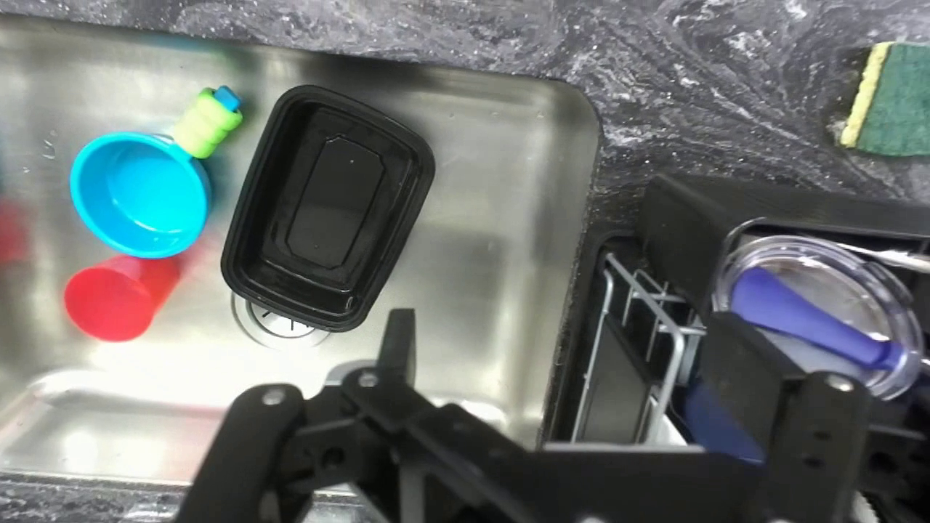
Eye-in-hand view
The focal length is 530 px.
**In actual dimensions, is the black plastic tray seen at [344, 165] or the red cup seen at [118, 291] shorter in length? Return JSON.**
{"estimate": "red cup"}

**The red cup is where the black plastic tray seen at [344, 165] has to end up. Which way does it move, left or right? Return JSON.**
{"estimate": "left"}

**I need the image direction: is the red cup up or down from the steel basin seen at [114, 405] in this shot? Return JSON.**
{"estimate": "up"}

**To be horizontally centred in the wrist-camera photo, does the steel basin seen at [114, 405] need to move right or left? Return JSON.**
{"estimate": "right"}

